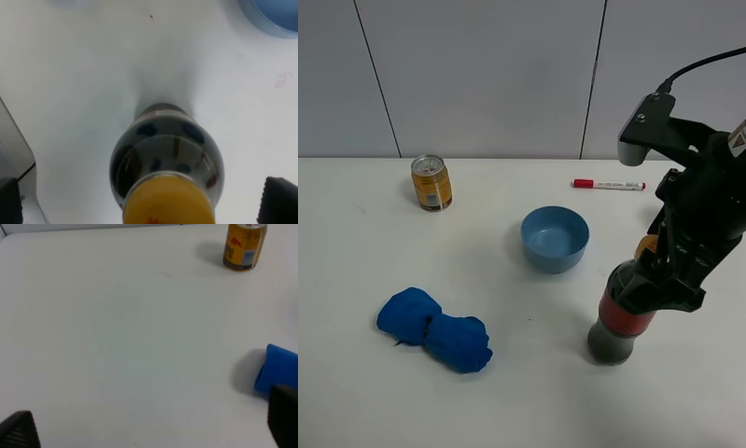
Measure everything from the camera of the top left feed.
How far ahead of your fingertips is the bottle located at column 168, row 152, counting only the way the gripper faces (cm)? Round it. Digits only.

3

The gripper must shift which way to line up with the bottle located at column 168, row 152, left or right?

right

